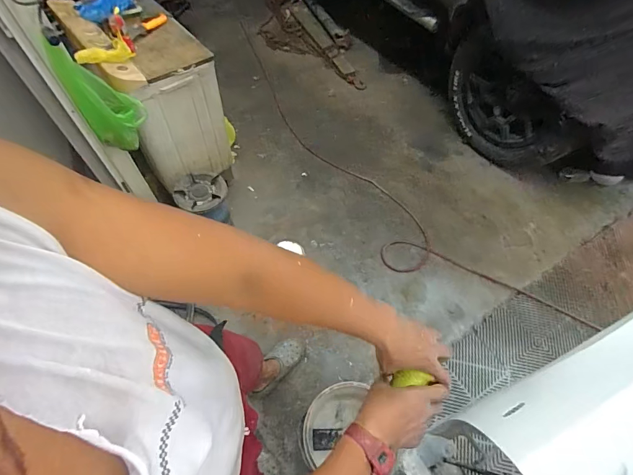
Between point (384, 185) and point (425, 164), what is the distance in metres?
0.30

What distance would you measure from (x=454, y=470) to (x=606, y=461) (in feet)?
3.12

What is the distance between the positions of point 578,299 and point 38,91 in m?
2.21

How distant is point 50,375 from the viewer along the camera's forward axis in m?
0.21

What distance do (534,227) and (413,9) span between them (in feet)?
4.66

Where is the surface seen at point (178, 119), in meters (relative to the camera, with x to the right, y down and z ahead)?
(-0.541, -0.462, 1.451)

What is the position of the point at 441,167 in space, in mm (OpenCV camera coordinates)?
(736, -414, 2167)

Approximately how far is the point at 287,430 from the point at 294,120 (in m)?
1.74

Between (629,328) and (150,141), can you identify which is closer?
(629,328)

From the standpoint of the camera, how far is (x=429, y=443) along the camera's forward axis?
1208 mm

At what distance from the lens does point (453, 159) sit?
2.21 m

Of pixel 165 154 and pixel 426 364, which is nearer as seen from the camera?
pixel 426 364

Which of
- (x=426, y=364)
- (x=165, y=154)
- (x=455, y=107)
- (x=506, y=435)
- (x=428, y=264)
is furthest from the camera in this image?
(x=455, y=107)

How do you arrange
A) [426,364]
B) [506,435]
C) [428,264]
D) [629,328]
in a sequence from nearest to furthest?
[426,364] → [506,435] → [629,328] → [428,264]

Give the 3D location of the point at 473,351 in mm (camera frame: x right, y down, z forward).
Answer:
(678, 489, 1587)

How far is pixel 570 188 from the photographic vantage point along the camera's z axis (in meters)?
2.08

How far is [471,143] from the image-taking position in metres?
2.19

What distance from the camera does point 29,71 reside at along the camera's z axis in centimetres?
103.0

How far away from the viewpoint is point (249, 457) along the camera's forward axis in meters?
0.75

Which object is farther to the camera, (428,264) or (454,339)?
(428,264)

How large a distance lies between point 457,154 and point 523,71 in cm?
54.3

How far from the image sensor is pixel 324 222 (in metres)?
1.91

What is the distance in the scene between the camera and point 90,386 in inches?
9.38
